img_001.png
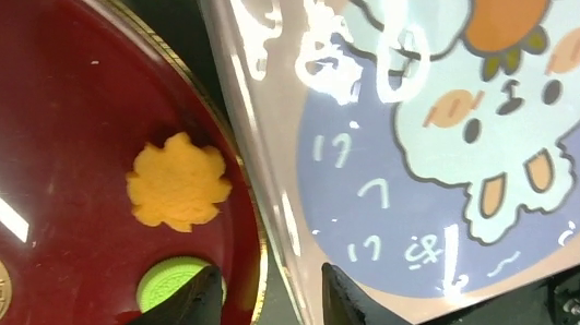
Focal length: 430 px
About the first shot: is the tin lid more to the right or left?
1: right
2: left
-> 1
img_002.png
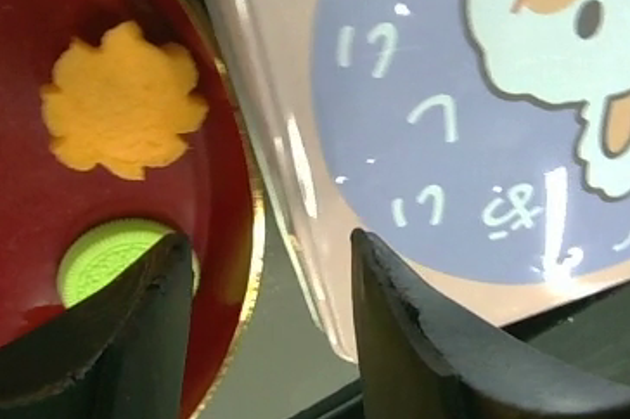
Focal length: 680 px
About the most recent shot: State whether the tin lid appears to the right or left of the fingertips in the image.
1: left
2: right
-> 2
